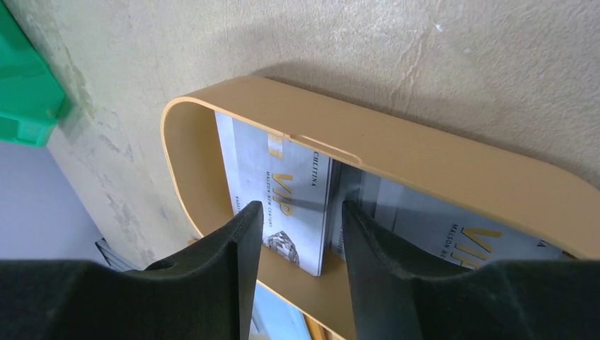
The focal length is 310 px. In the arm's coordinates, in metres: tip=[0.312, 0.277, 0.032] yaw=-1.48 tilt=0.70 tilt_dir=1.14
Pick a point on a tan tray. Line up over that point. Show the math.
Tan tray: pixel (509, 187)
Where the gripper would land: (302, 206)
Error right in the image ≈ 0.076 m
Error up in the image ≈ 0.046 m
Image right, in the arm's axes = (cos(yaw), sin(yaw)) = (cos(-1.48), sin(-1.48)) = (0.091, -0.996)
Image up, in the arm's axes = (-sin(yaw), cos(yaw)) = (0.996, 0.091)
Move = error right · image right + error up · image up = 0.076 · (0.091, -0.996) + 0.046 · (0.996, 0.091) = (0.053, -0.072) m
Target = tip + move = (0.312, 0.277) + (0.053, -0.072) = (0.365, 0.205) m
Length of the move = √(0.053² + (-0.072)²) = 0.089 m
Lined up before moving (within 0.02 m)? 0.089 ≥ 0.02, so no
